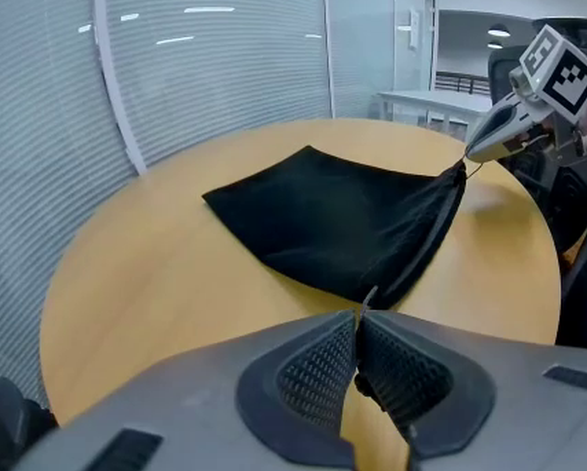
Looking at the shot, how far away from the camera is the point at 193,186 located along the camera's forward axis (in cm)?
43.2

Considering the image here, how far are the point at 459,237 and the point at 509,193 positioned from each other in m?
0.168

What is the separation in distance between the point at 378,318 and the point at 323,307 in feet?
0.283

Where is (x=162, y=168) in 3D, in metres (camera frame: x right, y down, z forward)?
(-0.409, -0.190, 0.604)

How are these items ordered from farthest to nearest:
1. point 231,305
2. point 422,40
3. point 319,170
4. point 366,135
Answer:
point 422,40 → point 366,135 → point 319,170 → point 231,305

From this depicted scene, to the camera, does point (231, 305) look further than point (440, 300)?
Yes

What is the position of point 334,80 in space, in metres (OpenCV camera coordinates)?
(0.212, -0.977, 1.088)

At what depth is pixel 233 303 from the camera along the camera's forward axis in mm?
198

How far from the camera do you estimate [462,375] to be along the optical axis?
1.72 inches

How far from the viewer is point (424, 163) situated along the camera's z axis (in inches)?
12.87

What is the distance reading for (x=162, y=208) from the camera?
386 millimetres

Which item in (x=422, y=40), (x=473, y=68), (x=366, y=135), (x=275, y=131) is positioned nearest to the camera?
(x=366, y=135)

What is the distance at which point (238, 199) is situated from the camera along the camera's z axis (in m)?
0.337

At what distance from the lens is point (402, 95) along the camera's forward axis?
1181 millimetres

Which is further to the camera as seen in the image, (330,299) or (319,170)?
(319,170)

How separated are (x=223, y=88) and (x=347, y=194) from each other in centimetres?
77.5

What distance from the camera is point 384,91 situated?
4.756ft

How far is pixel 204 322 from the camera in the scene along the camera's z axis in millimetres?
189

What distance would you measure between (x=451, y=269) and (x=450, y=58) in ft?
15.586

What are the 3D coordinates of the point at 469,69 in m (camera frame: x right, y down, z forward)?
(3.116, -3.141, 2.220)

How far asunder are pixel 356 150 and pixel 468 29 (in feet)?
15.062

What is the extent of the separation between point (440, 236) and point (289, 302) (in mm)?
173

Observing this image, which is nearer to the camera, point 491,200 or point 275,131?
point 491,200
